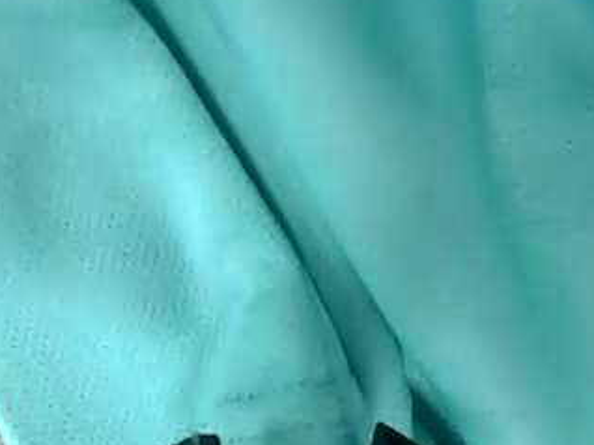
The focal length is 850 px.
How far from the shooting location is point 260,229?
0.13m

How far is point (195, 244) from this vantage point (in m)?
0.13

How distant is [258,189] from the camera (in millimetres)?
134

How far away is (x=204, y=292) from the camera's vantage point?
0.438 ft

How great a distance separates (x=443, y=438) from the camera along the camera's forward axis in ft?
0.49

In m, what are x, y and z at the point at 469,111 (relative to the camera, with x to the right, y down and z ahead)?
(0.026, -0.017, 0.132)

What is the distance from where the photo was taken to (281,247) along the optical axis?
0.13 m

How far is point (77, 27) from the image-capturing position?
12.1cm

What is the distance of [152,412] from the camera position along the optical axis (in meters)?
0.14

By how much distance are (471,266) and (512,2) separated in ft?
0.13

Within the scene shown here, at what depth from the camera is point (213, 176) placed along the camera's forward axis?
13.0 cm

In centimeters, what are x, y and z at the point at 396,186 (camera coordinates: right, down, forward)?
(1.5, -0.5, 13.2)

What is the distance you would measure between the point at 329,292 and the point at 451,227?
22 mm

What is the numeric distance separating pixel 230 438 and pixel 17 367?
3.6 cm

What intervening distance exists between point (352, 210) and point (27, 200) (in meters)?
0.05

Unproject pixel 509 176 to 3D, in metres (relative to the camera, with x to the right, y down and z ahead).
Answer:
(0.033, -0.007, 0.136)

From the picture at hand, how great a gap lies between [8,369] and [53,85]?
0.05 meters
